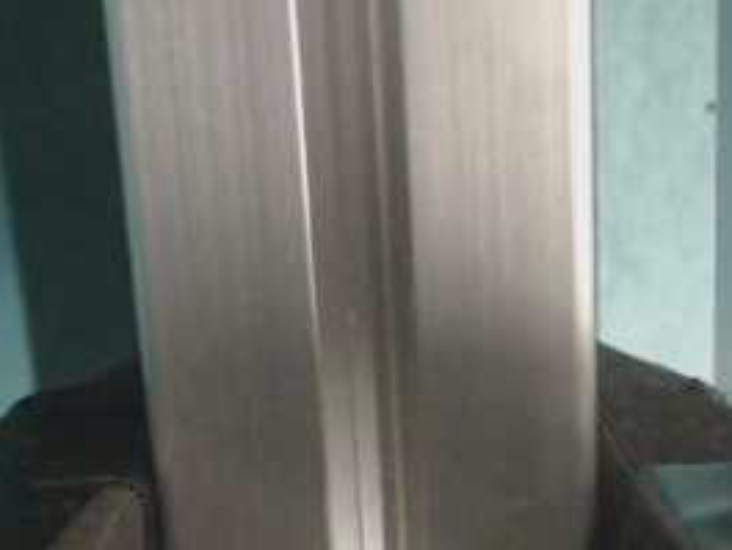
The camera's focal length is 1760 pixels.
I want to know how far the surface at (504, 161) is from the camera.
roughly 10.9 cm
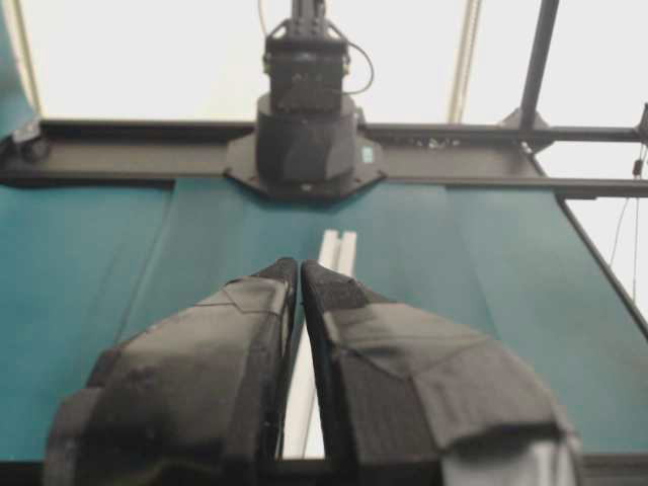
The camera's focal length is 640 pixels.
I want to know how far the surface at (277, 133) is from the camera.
roughly 70.8 cm
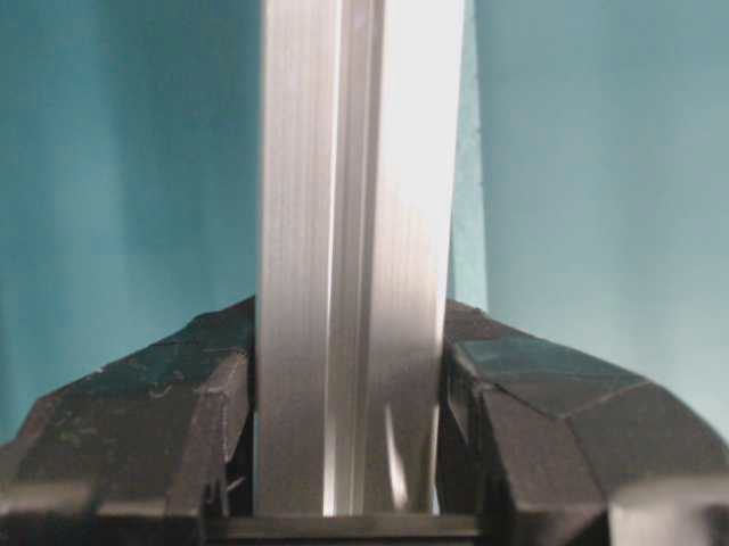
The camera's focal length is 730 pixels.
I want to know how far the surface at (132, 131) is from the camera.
roughly 28.2 cm
